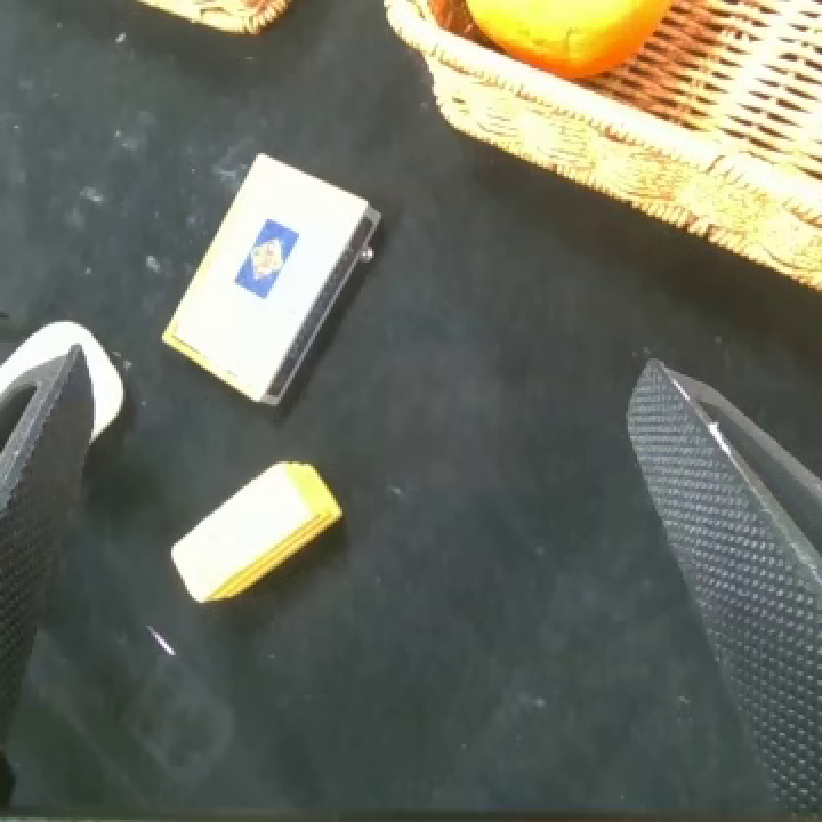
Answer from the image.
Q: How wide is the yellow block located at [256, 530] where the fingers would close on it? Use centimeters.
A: My estimate is 3.4 cm.
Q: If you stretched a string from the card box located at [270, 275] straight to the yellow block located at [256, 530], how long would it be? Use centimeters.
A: Approximately 11.3 cm.
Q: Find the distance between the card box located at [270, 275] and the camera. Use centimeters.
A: Approximately 33.1 cm.
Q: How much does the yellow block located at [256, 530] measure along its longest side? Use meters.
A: 0.073 m end to end.
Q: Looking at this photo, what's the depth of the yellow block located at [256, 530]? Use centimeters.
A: Looks like 30.2 cm.
